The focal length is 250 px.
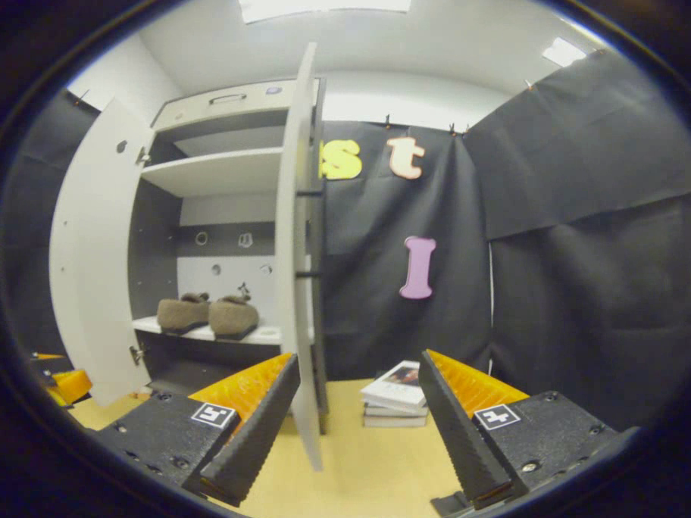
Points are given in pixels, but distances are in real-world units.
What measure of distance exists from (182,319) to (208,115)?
613 millimetres

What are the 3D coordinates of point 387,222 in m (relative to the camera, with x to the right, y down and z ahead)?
(0.183, -0.183, 1.043)

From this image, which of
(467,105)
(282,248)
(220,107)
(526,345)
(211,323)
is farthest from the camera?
(467,105)

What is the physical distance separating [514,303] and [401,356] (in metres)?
0.563

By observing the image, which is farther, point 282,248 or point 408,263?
point 408,263

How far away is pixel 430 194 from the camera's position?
107.6cm

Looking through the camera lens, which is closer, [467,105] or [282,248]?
[282,248]

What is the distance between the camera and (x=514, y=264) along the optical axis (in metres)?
0.847

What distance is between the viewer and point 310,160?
497 millimetres

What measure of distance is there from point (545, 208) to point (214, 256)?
1196 millimetres

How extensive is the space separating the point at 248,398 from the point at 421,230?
41.46 inches

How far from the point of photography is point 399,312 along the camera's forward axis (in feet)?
3.272

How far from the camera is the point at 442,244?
3.437 ft

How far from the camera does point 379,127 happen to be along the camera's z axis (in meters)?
1.185

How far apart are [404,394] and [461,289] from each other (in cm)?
65.3

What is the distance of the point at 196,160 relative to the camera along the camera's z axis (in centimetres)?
47.8

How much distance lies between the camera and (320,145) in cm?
50.8

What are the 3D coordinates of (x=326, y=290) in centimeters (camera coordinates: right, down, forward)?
(-7.8, 14.9, 100.8)

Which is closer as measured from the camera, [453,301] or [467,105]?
[453,301]

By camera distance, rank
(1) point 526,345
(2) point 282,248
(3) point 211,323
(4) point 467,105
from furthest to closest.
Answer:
(4) point 467,105
(1) point 526,345
(3) point 211,323
(2) point 282,248

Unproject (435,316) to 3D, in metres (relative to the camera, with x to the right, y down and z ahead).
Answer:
(0.395, 0.292, 0.997)

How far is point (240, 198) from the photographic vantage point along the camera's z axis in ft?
2.428

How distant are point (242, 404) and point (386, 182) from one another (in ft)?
3.703
